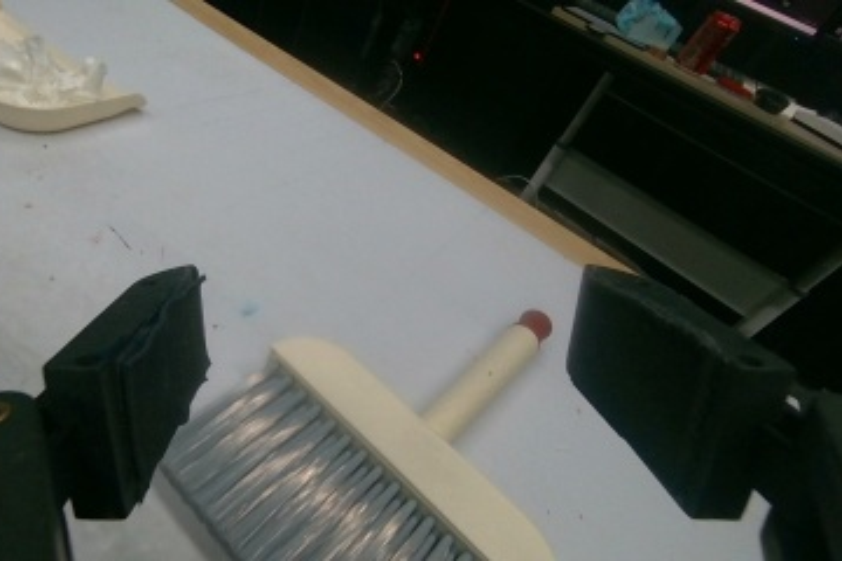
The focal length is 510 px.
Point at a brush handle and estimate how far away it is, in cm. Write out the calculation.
Position in the image: (511, 351)
Opposite edges: (476, 360), (503, 387)
Apparent size = √((503 − 476)² + (387 − 360)²) = 38 px
Actual size ≈ 2.0 cm
Distance from the camera = focal length × actual size ÷ apparent size = 510 × 2.0 ÷ 38 = 26.8 cm
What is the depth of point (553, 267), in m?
0.422
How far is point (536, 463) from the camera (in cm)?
27.0
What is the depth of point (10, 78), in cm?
32.9
